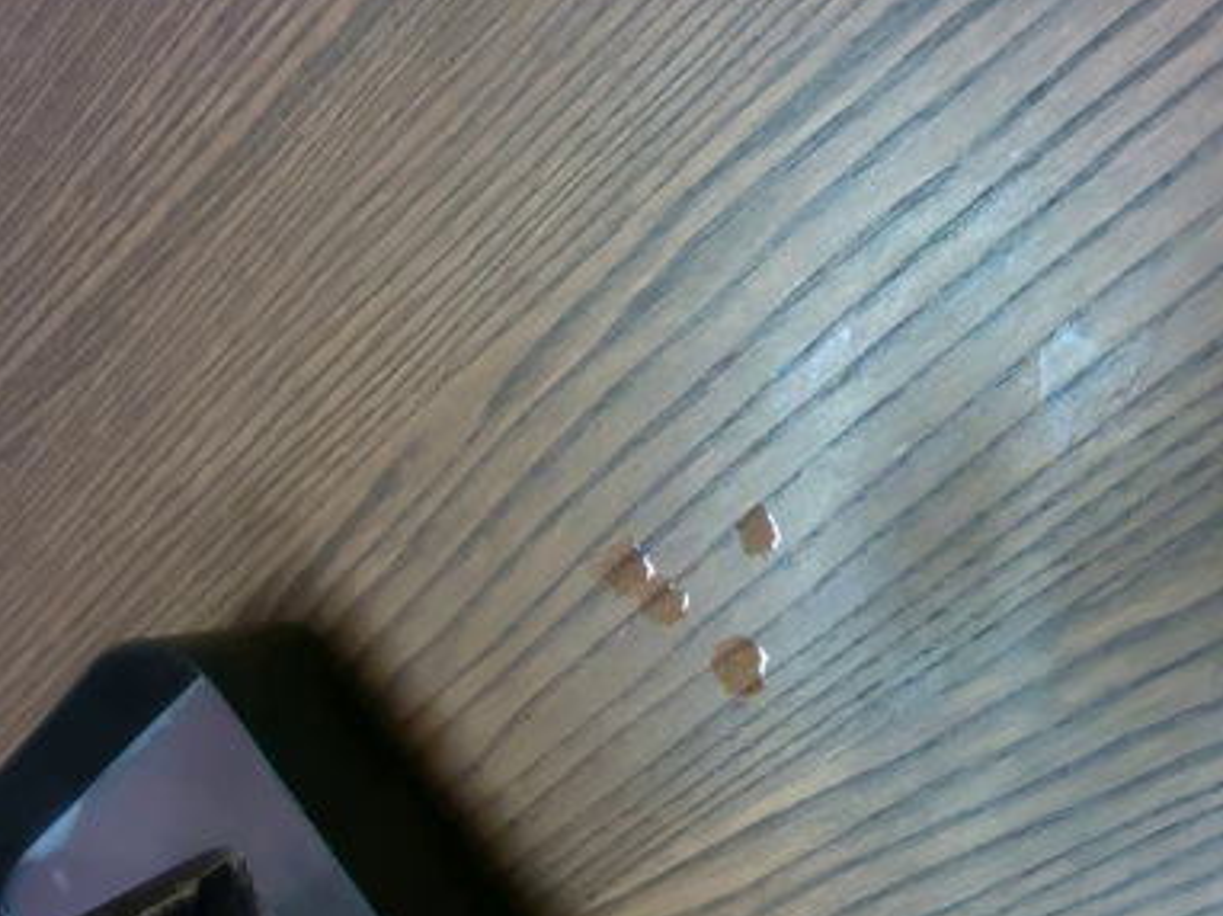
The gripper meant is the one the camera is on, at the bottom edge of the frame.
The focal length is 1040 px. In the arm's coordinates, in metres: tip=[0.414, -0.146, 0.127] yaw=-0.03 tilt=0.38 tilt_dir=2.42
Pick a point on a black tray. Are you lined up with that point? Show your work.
Black tray: at (350, 805)
Where the gripper would land: (946, 582)
Gap right in the picture ≈ -0.134 m
Gap up in the picture ≈ -0.059 m
Picture right, in the arm's axes = (cos(yaw), sin(yaw)) = (cos(-0.03), sin(-0.03)) = (1.000, -0.030)
Picture up, in the arm's axes = (-sin(yaw), cos(yaw)) = (0.030, 1.000)
Move = gap right × picture right + gap up × picture up = -0.134 × (1.000, -0.030) + (-0.059) × (0.030, 1.000) = (-0.136, -0.055) m
New position = tip + move = (0.414, -0.146) + (-0.136, -0.055) = (0.278, -0.201) m
Distance to move = √((-0.136)² + (-0.055)²) = 0.147 m
Lined up (within 0.02 m)? 0.147 ≥ 0.02, so no
